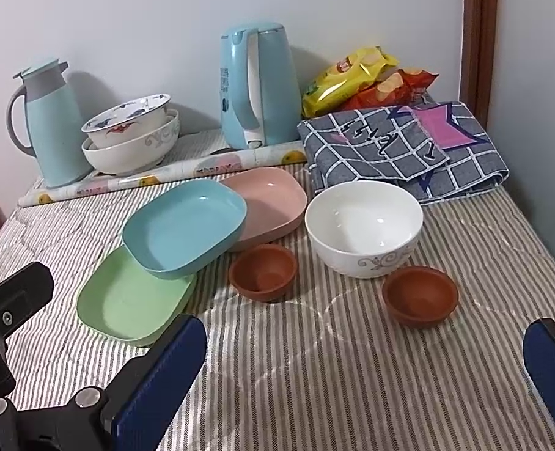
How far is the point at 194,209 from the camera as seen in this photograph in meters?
0.467

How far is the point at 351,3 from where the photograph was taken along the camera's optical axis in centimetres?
60.8

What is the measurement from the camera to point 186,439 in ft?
0.929

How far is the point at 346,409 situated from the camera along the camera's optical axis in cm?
28.2

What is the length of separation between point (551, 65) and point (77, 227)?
0.796 metres

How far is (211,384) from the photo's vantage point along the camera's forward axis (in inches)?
12.69

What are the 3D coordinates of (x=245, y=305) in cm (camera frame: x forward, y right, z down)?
(38.9, -3.5, 8.3)

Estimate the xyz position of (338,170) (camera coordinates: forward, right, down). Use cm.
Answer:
(45.6, 7.5, -6.7)

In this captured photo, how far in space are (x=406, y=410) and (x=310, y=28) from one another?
2.112ft

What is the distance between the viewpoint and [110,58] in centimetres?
66.5

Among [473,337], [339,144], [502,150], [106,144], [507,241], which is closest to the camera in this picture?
[473,337]

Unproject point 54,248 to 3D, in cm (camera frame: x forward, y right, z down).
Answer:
(53.2, -36.5, 3.9)

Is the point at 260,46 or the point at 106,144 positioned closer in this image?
the point at 260,46

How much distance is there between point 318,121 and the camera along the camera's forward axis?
54.6cm

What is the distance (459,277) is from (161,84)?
64.8cm

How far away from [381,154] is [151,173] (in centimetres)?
36.9

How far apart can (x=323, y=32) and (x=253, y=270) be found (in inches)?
19.12

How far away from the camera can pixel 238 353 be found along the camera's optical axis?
0.342 m

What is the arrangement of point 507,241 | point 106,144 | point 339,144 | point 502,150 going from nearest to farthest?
point 507,241 < point 339,144 < point 106,144 < point 502,150

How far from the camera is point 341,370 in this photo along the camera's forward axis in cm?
31.1

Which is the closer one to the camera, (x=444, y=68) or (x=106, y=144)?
(x=106, y=144)

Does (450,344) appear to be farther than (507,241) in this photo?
No

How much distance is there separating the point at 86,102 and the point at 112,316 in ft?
1.739
